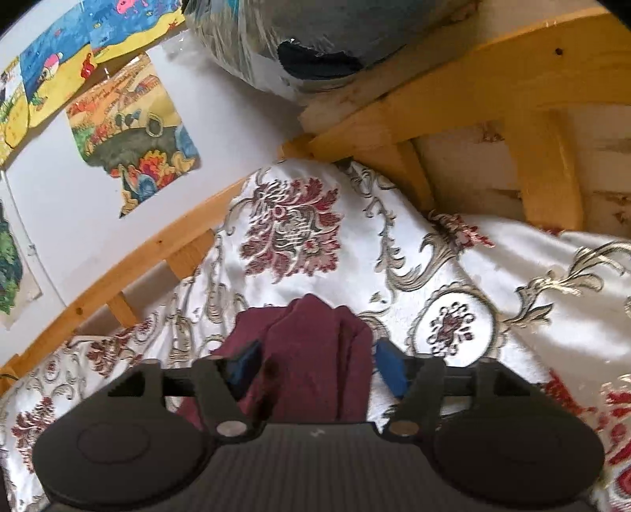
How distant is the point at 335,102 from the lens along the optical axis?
15.86 inches

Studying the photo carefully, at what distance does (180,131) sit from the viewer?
0.563 m

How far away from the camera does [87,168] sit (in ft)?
1.679

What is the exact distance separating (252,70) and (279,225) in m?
0.238

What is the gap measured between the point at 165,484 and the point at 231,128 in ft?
2.275

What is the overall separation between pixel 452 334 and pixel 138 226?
68.1cm

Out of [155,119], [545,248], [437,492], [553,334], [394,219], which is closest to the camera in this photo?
[437,492]

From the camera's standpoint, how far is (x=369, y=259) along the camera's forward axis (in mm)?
313

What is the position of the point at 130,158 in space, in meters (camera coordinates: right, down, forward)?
(-0.444, -0.274, 0.543)

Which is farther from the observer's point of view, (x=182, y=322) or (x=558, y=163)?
(x=182, y=322)

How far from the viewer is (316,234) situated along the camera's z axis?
0.368 metres

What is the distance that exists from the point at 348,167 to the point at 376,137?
109 mm

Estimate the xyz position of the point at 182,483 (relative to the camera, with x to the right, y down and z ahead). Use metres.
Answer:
(-0.025, 0.039, 0.040)

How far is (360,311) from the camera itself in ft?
0.877

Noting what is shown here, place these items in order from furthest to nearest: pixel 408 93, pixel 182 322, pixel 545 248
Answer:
pixel 182 322, pixel 408 93, pixel 545 248

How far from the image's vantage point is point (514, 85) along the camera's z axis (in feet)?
0.420

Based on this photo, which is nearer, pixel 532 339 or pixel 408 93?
pixel 532 339

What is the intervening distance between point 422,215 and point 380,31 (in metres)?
0.179

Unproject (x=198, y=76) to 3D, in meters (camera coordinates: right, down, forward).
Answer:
(-0.286, -0.473, 0.533)

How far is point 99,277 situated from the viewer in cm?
53.0

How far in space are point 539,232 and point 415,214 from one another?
128 mm

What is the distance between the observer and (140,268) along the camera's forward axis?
550 mm

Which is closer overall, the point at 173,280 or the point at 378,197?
the point at 378,197
